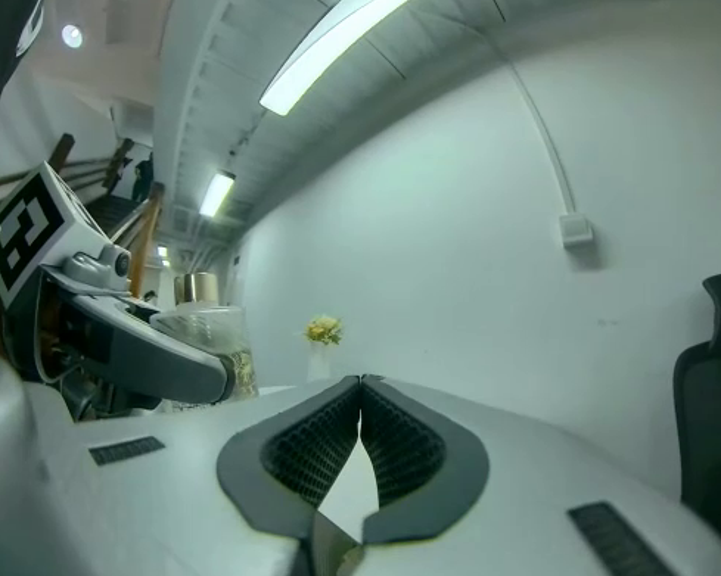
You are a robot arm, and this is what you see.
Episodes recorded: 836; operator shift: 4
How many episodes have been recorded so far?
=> 836 episodes
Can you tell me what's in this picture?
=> A wide-angle view past a dark gripper in a white-walled room shows another gripper device with a black-and-white marker cube, a clear container with a gold-coloured top, and yellowish flowers in a white vase.
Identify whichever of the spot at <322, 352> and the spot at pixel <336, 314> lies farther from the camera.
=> The spot at pixel <336, 314>
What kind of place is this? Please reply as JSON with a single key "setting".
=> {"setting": "indoor room with white walls and ceiling lights"}
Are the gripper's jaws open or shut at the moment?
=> Closed, tips touching
